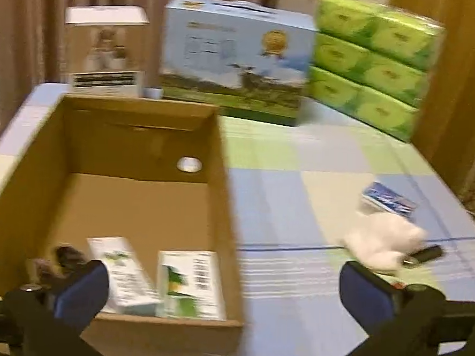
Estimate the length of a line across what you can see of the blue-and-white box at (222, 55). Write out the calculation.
True size ≈ 26.9 cm
Edges: (164, 45), (307, 71)
Size in the image = √((307 − 164)² + (71 − 45)²) = 145 px
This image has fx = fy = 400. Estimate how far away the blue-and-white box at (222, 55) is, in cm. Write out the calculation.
Distance = focal length × true size / size in the image = 400 × 26.9 / 145 = 74.2 cm
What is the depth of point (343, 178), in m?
0.656
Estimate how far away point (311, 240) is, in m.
0.523
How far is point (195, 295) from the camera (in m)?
0.367
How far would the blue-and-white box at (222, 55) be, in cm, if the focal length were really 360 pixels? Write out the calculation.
Distance = focal length × true size / size in the image = 360 × 26.9 / 145 = 66.8 cm
